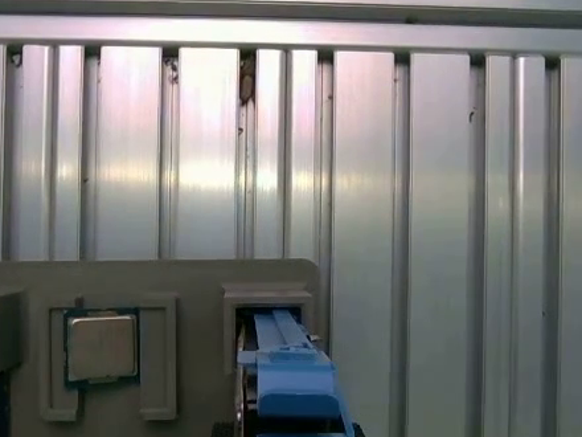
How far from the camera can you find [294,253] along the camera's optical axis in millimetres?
271

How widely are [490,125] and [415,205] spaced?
58 millimetres

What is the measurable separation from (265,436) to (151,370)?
14.8 centimetres

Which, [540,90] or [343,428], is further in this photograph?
[540,90]

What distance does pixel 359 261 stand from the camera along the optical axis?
274 millimetres

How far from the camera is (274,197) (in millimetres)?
272

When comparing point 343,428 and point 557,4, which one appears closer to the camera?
point 343,428

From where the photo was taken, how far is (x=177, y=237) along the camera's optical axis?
265 millimetres

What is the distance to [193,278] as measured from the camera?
0.26 m

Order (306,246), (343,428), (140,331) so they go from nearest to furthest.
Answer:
(343,428), (140,331), (306,246)

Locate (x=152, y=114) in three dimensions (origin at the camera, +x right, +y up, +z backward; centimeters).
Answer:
(-7.1, 5.3, -26.8)

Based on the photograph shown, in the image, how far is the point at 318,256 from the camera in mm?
272

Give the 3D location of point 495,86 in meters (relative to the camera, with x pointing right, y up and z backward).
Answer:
(0.107, 0.069, -0.286)

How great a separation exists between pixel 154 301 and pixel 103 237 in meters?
0.04

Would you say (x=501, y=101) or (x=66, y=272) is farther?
(x=501, y=101)

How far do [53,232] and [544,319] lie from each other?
260 mm

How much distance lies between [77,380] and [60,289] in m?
0.04

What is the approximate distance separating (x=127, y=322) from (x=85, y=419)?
54mm

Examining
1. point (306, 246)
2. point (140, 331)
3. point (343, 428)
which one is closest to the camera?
point (343, 428)

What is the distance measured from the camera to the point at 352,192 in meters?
0.28

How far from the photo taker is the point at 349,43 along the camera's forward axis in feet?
0.91

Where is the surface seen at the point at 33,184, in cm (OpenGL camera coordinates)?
(-13.2, 1.7, -26.0)

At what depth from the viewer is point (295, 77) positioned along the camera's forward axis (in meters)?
0.28
